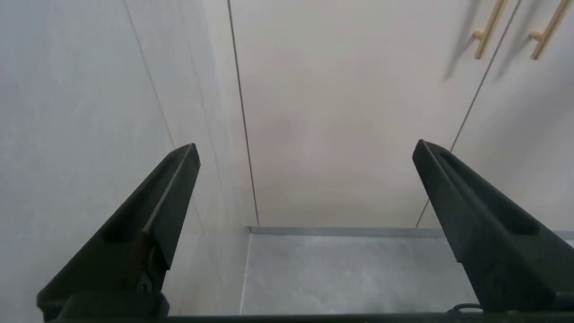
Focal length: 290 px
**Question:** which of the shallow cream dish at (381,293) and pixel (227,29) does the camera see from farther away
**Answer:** no shallow cream dish visible

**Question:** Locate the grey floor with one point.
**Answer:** (340,278)

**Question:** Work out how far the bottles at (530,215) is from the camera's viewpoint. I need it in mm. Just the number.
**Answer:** not in the image

